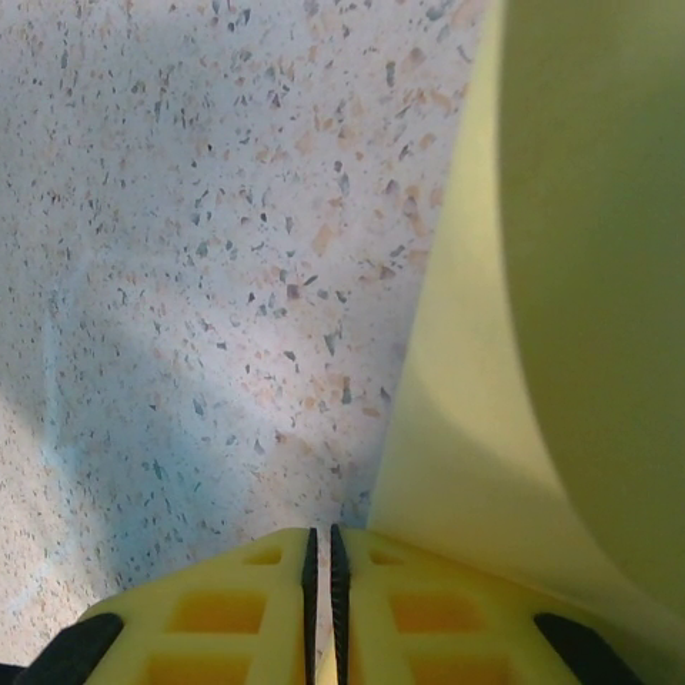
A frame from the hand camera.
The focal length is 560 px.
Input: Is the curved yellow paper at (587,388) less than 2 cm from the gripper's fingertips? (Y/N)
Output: N
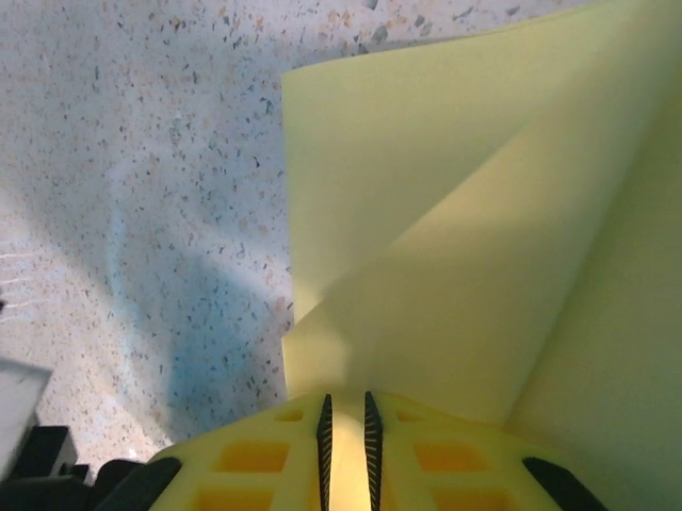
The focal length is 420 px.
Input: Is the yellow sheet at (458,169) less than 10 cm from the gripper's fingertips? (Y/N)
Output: Y
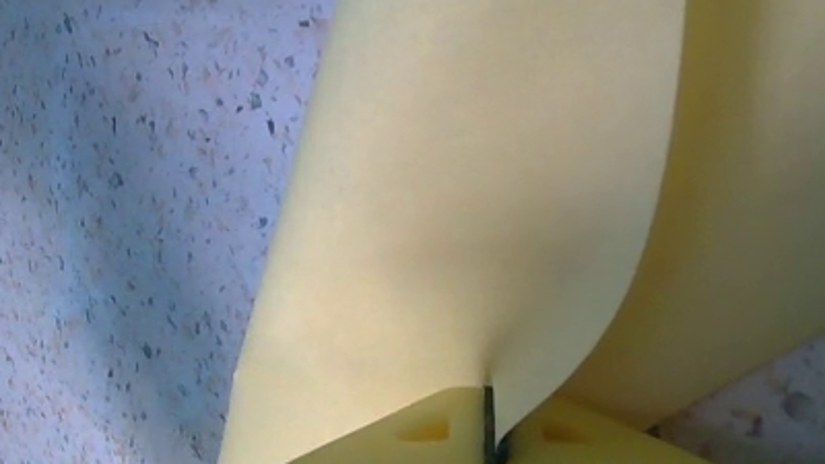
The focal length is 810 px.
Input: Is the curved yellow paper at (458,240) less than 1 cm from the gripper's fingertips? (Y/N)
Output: N
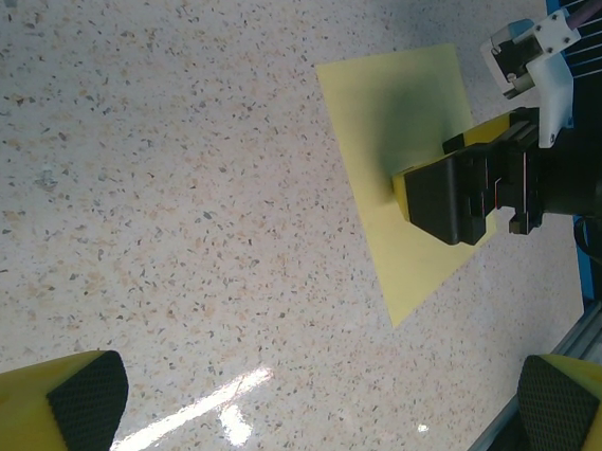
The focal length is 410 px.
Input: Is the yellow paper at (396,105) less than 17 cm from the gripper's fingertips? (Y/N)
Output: N
